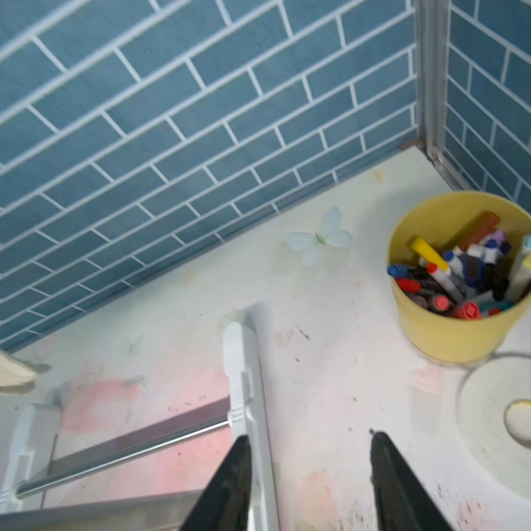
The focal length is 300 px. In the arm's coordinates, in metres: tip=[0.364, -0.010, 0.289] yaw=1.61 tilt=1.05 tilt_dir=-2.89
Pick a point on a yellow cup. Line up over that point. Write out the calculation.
Yellow cup: at (468, 330)
Spot straight below the gripper: (393, 465)
Gap right in the picture ≈ 0.080 m
Gap up in the picture ≈ 0.081 m
Picture right, in the arm's axes = (cos(yaw), sin(yaw)) = (cos(1.61), sin(1.61)) = (-0.039, 0.999)
Picture up, in the arm's axes = (-sin(yaw), cos(yaw)) = (-0.999, -0.039)
Move = gap right × picture right + gap up × picture up = 0.080 × (-0.039, 0.999) + 0.081 × (-0.999, -0.039) = (-0.084, 0.077) m
Target = tip + move = (0.364, -0.010) + (-0.084, 0.077) = (0.280, 0.067) m
Distance to move = √((-0.084)² + 0.077²) = 0.114 m
Lined up already (within 0.02 m)? 0.114 ≥ 0.02, so no
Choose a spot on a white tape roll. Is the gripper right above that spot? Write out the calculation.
White tape roll: at (528, 423)
Spot straight below the gripper: (393, 465)
Gap right in the picture ≈ 0.135 m
Gap up in the picture ≈ 0.035 m
Picture right, in the arm's axes = (cos(yaw), sin(yaw)) = (cos(1.61), sin(1.61)) = (-0.039, 0.999)
Picture up, in the arm's axes = (-sin(yaw), cos(yaw)) = (-0.999, -0.039)
Move = gap right × picture right + gap up × picture up = 0.135 × (-0.039, 0.999) + 0.035 × (-0.999, -0.039) = (-0.040, 0.134) m
Target = tip + move = (0.364, -0.010) + (-0.040, 0.134) = (0.324, 0.124) m
Distance to move = √((-0.040)² + 0.134²) = 0.140 m
Lined up (within 0.02 m)? 0.140 ≥ 0.02, so no
